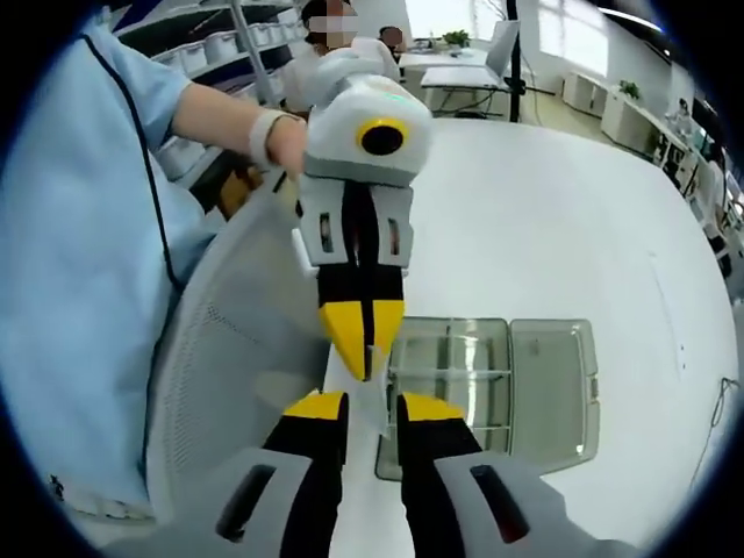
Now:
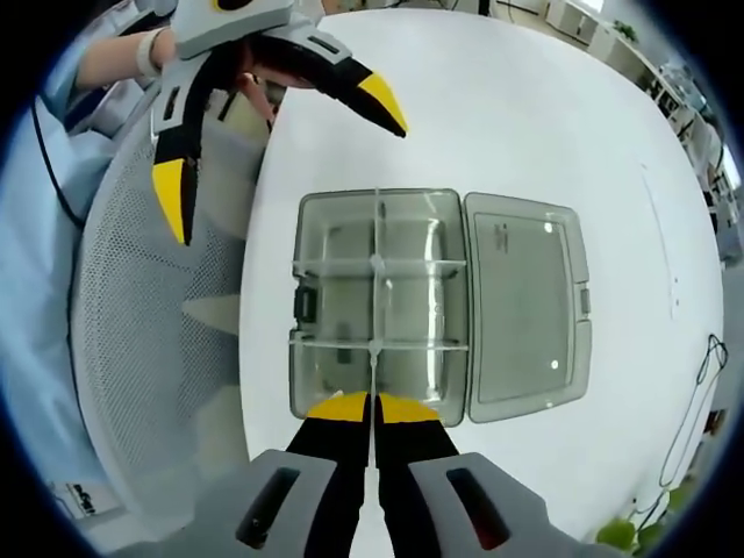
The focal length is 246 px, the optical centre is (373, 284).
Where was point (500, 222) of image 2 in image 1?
[533, 338]
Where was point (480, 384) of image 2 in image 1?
[516, 453]
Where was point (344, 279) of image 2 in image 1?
[416, 378]
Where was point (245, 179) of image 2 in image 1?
hidden
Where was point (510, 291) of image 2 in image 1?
[539, 386]
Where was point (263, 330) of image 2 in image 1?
hidden
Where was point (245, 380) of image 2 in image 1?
hidden
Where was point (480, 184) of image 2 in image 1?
[519, 305]
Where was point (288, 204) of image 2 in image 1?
hidden
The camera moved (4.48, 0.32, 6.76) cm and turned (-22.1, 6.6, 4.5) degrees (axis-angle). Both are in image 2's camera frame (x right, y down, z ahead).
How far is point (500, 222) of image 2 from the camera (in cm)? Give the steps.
Same point in image 1: (533, 338)
Lens distortion: too large to triangulate
Depth by eye ≈ 16.6 cm
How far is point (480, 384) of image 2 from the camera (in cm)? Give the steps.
Same point in image 1: (516, 453)
Lens distortion: too large to triangulate
Depth by eye ≈ 14.7 cm
